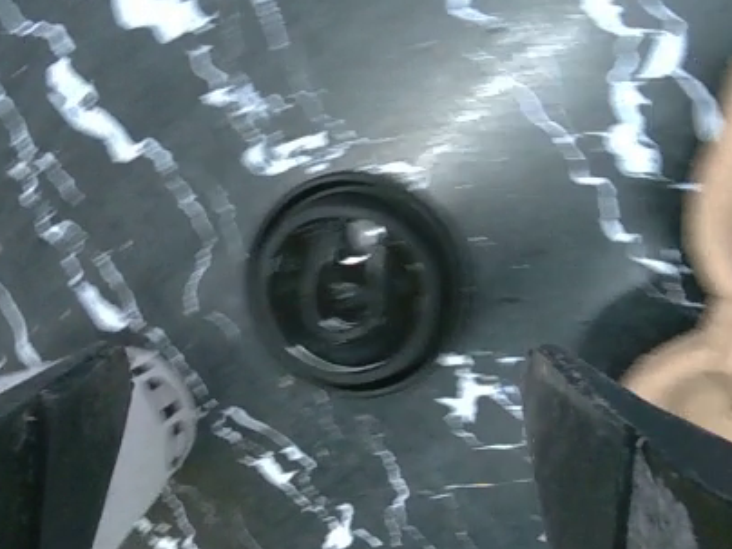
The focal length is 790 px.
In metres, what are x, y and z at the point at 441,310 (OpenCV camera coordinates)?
(0.028, 0.013, 0.292)

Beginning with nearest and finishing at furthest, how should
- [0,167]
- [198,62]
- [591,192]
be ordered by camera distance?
[591,192] < [198,62] < [0,167]

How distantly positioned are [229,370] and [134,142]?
10.3 cm

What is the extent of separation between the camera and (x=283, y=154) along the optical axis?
31.2 centimetres

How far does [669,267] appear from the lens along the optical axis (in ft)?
0.95

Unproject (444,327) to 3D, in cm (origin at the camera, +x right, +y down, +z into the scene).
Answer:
(3.0, 2.0, 29.7)

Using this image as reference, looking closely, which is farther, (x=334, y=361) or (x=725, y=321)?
(x=334, y=361)

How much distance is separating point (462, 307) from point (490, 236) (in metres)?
0.03

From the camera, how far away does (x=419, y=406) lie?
1.040 feet

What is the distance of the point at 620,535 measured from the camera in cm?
9.6

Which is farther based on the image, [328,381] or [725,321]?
[328,381]

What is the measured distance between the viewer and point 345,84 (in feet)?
0.99

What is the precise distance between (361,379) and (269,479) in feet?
0.24

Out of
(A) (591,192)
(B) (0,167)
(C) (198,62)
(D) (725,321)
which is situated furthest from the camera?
(B) (0,167)

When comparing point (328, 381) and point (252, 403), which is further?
point (252, 403)

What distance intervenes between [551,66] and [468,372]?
0.394 ft

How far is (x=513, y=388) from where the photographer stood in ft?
1.01

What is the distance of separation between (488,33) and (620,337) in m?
0.12

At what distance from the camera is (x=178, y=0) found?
0.31m

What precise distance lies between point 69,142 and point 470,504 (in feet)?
0.74

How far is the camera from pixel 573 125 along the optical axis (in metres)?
0.29

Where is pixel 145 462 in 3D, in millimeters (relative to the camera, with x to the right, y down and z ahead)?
(-80, 68, 284)

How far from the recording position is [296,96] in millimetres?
308
